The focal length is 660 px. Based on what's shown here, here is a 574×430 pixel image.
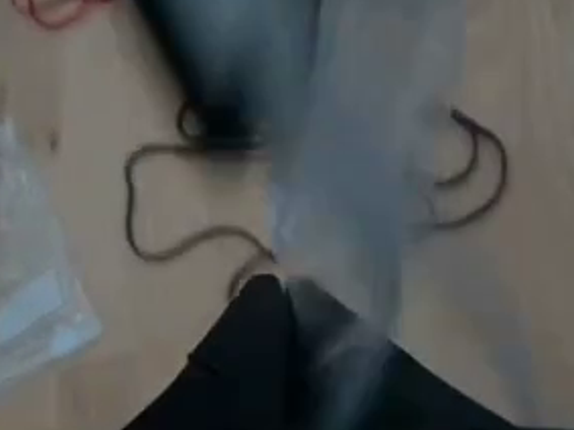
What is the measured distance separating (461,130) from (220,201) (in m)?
0.11

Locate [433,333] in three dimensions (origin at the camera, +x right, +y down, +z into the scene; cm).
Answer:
(5.6, 4.6, 26.4)

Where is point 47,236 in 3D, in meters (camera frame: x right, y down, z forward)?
(-0.129, 0.012, 0.343)

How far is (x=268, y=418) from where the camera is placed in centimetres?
6.3

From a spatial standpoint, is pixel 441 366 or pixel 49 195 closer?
pixel 441 366

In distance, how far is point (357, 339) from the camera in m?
0.08

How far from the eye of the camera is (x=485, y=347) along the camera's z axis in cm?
25.7

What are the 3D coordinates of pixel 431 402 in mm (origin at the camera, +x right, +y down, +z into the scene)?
(14, 18, 67)

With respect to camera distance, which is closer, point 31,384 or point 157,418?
point 157,418

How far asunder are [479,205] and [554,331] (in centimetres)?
5.6

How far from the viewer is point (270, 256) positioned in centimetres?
29.8

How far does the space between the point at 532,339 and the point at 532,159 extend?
0.07 metres

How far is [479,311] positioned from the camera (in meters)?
0.26

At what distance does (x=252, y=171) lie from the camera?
319 mm

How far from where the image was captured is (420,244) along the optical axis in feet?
0.92

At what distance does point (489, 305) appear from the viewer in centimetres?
26.2

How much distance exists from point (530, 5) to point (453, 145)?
0.08m

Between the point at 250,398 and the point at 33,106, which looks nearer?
the point at 250,398

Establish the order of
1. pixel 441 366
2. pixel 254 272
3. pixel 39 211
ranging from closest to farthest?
pixel 441 366, pixel 254 272, pixel 39 211

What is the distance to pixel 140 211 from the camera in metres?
0.33

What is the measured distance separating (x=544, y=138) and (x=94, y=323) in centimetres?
21.8

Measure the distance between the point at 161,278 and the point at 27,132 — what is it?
0.463 feet

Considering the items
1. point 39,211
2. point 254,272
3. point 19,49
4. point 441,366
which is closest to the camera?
point 441,366
